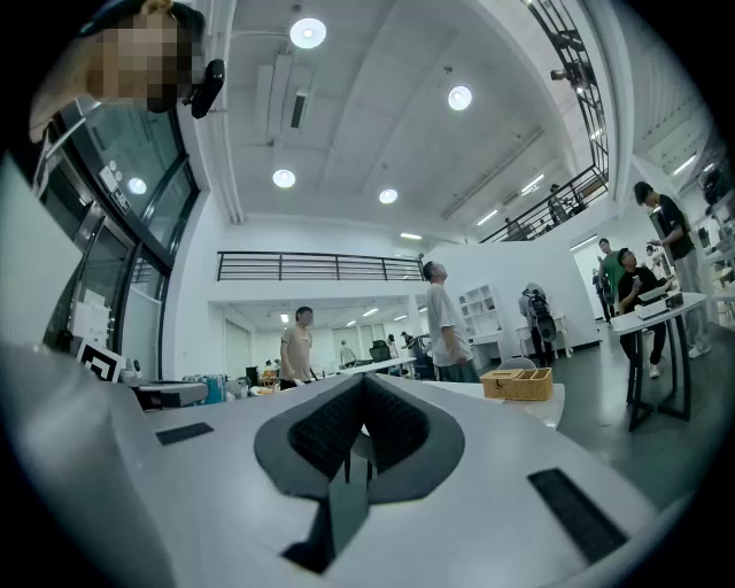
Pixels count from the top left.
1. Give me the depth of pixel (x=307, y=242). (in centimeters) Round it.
488 cm
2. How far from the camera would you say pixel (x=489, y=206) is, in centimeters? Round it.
665 cm
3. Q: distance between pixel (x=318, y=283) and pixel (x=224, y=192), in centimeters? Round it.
366 cm
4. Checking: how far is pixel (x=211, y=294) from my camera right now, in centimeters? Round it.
318 cm
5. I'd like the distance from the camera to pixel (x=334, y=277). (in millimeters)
4808 mm
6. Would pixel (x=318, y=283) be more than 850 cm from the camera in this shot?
No
